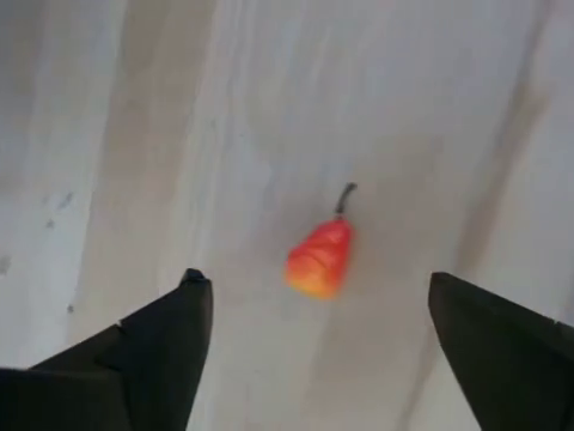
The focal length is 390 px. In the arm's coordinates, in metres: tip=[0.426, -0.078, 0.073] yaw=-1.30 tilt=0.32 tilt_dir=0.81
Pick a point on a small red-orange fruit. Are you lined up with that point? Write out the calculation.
Small red-orange fruit: pixel (319, 259)
Going straight down, the gripper lands at: (329, 255)
Error right in the picture ≈ -0.004 m
Error up in the picture ≈ -0.001 m
Picture right, in the arm's axes = (cos(yaw), sin(yaw)) = (cos(-1.30), sin(-1.30)) = (0.267, -0.964)
Picture up, in the arm's axes = (-sin(yaw), cos(yaw)) = (0.964, 0.267)
Move = error right × picture right + error up × picture up = -0.004 × (0.267, -0.964) + (-0.001) × (0.964, 0.267) = (-0.002, 0.004) m
New position = tip + move = (0.426, -0.078) + (-0.002, 0.004) = (0.424, -0.074) m
Length of the move = √((-0.002)² + 0.004²) = 0.004 m
Lined up (within 0.02 m)? 0.004 < 0.02, so yes
